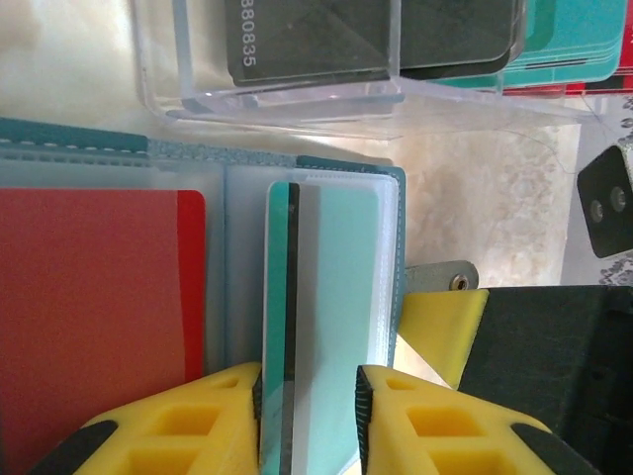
Operator: Am I right that point (387, 285) is closer to the camera than point (529, 161), or not? True or false?
Robot: true
Operator: What is the direct line distance between point (380, 354) and point (529, 161)? No need to be exact.
Robot: 256mm
Operator: From the camera's point of view, is point (588, 370) or point (212, 371) farther away?
Robot: point (588, 370)
